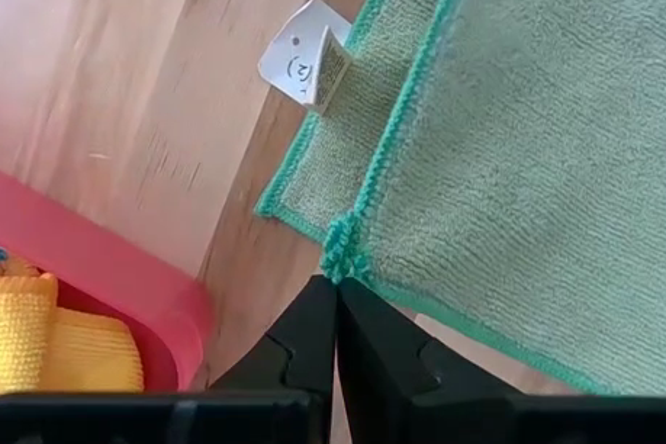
(1) Before I do anything, I need to know how wide the white tag at pixel [308, 58] is. Give it in mm.
Solution: Around 30 millimetres, I'd say.
